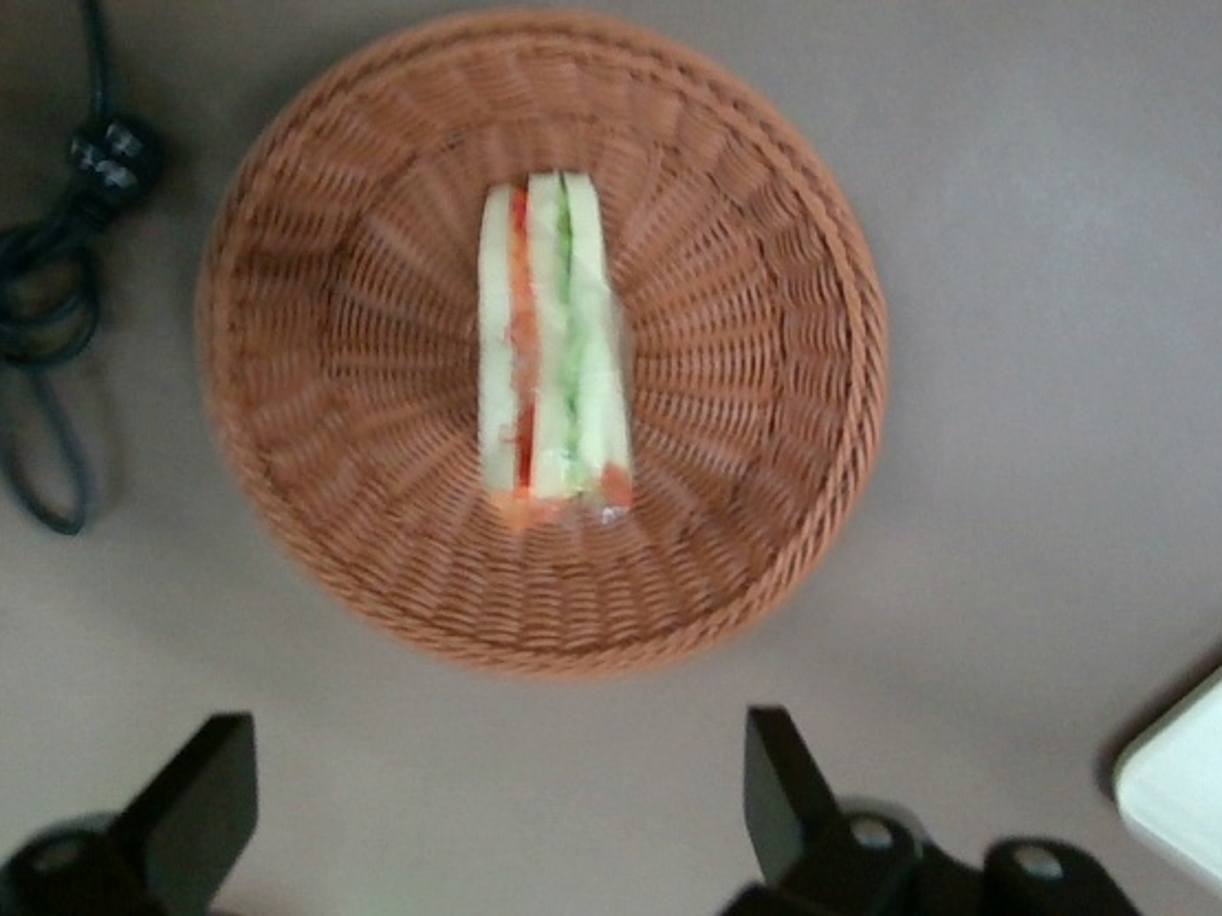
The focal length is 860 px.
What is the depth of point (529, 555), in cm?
42.7
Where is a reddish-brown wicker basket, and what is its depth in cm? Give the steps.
Pixel: (337, 293)
Endpoints: (242, 168), (844, 516)
Size in pixels = sqrt((844 - 242)^2 + (516 - 168)^2) = 695 px
Real size ≈ 29.1 cm
Depth = focal length * real size / size in pixels = 860 * 29.1 / 695 = 36.0 cm
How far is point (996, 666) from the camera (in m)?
0.443
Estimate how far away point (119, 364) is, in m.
0.427
